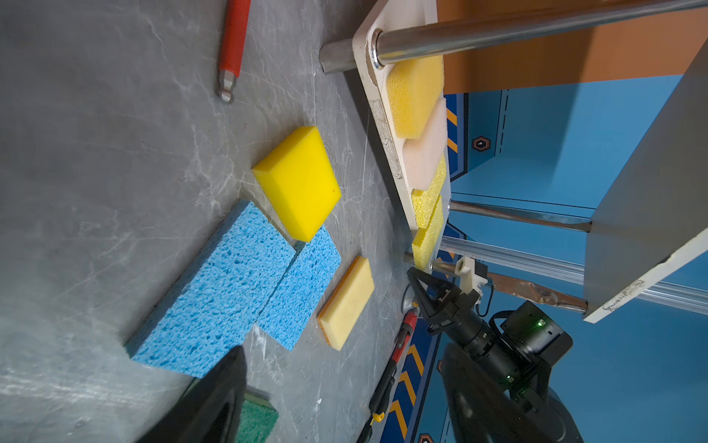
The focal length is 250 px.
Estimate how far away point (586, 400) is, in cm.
64.9
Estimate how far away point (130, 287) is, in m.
0.157
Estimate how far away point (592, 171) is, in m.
0.565
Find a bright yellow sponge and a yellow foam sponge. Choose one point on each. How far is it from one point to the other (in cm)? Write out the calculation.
Bright yellow sponge: pixel (424, 197), depth ≈ 37.9 cm
Yellow foam sponge: pixel (293, 174), depth ≈ 22.1 cm
Gap in the image plane ≈ 16.7 cm
Depth gap = 37.9 − 22.1 = 15.8 cm
Total distance = √(gap in the image plane² + depth gap²) = √(16.7² + 15.8²) = 23.0 cm
